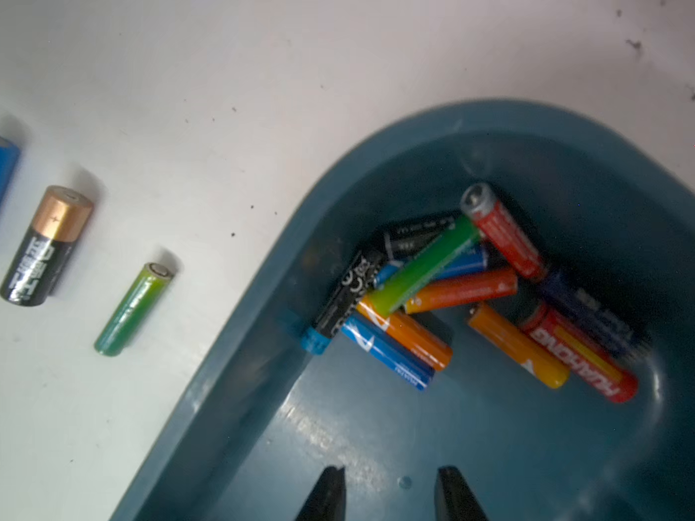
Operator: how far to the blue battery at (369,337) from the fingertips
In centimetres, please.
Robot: 5.0
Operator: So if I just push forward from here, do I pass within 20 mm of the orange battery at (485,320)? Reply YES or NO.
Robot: NO.
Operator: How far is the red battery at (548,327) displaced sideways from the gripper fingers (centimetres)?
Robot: 6.0 to the right
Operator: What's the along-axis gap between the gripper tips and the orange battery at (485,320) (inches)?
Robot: 1.9
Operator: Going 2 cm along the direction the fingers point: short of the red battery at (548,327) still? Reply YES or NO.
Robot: YES.
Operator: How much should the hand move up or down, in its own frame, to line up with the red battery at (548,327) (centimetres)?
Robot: 2.3 up
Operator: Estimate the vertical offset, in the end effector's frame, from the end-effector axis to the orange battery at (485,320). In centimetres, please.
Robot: 2.3 up
